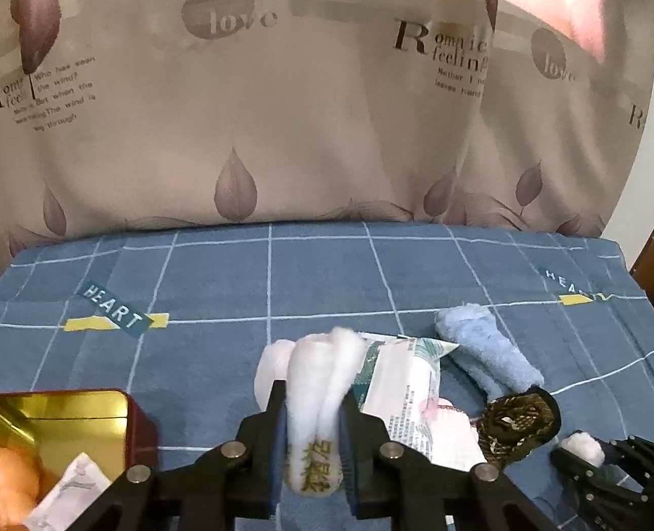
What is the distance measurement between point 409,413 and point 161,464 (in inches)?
6.96

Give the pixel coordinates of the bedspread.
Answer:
(215,279)

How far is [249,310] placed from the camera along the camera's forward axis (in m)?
0.291

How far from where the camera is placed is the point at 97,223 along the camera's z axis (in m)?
0.347

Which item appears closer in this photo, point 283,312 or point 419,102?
point 283,312

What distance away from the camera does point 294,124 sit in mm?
330

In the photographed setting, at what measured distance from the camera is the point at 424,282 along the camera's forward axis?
1.123 feet

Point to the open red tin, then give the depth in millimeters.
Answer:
[61, 443], 127 millimeters

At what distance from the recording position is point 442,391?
0.236m

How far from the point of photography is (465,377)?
24.8cm

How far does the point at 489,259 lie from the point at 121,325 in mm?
454

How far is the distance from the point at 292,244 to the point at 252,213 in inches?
2.61

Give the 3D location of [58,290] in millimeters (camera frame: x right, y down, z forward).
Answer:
(-339, 18, 287)

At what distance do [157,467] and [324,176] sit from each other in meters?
0.347

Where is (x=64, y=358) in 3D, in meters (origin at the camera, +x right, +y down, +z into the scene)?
(-0.262, 0.084, 0.219)

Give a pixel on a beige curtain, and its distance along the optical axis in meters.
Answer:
(265,107), 0.310 meters

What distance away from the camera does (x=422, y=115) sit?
0.331 meters

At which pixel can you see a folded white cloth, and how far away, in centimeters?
(316,402), 9.9 centimeters

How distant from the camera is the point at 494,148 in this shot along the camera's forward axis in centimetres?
38.1

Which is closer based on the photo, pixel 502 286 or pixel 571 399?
pixel 571 399

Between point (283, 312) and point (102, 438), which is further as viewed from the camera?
point (283, 312)
